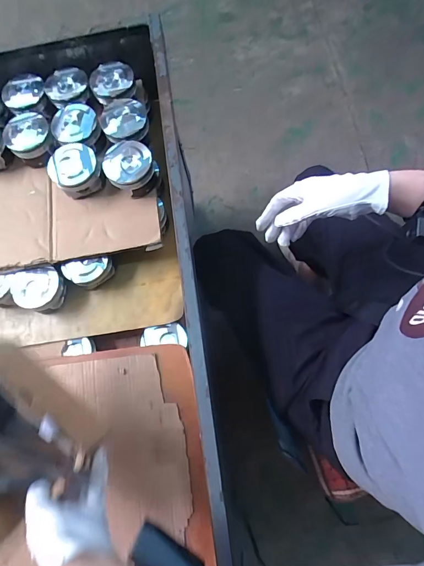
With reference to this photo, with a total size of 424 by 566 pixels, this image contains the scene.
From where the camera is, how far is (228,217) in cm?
122.4

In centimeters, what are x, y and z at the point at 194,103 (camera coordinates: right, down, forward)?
(-6.8, -68.1, 127.7)

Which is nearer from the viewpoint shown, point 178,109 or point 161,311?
point 161,311

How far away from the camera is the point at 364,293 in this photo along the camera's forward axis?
53.2 cm

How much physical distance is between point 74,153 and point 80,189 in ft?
0.203

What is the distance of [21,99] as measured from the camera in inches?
24.97

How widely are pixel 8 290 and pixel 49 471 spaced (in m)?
0.326

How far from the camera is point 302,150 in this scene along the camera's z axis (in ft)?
4.062

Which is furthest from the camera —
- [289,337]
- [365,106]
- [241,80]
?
[241,80]

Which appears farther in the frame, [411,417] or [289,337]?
[289,337]

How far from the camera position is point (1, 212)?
632 mm

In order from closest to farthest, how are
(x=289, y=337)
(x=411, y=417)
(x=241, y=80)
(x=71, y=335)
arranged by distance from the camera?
(x=411, y=417) < (x=289, y=337) < (x=71, y=335) < (x=241, y=80)

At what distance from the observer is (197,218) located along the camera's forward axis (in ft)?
4.015

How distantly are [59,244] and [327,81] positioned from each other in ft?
4.003

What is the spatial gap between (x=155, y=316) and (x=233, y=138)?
3.034 ft

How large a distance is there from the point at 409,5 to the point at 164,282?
153.3cm

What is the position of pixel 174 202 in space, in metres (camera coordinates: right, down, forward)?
(-0.057, -0.123, 0.510)

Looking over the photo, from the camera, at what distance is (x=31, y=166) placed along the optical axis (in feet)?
2.107

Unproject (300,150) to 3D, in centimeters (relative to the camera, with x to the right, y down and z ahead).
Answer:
(32.8, -48.7, 123.8)

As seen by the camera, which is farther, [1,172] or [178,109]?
[178,109]

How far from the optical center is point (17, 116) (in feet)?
2.035

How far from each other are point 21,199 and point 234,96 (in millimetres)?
1029

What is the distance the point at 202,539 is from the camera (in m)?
0.523
